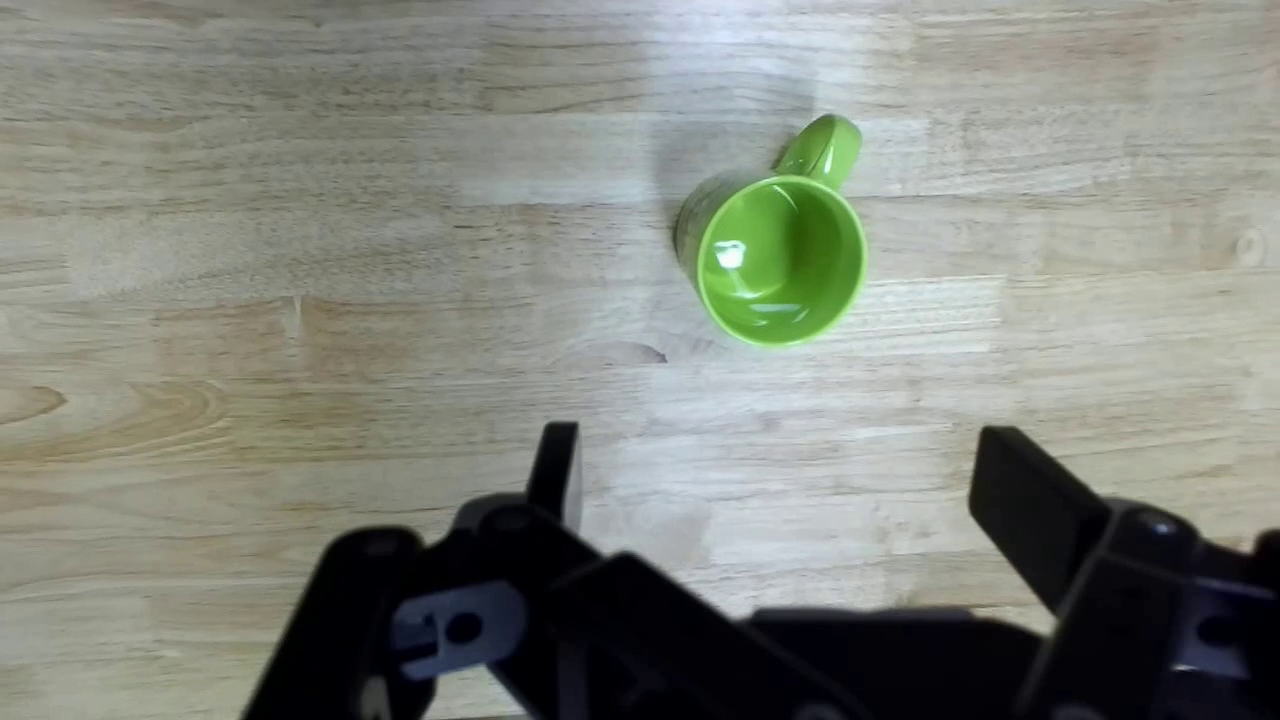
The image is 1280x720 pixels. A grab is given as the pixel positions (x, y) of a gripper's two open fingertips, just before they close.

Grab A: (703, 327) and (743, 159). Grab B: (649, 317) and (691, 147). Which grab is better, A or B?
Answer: A

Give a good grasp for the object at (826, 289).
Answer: [[716, 330], [749, 161]]

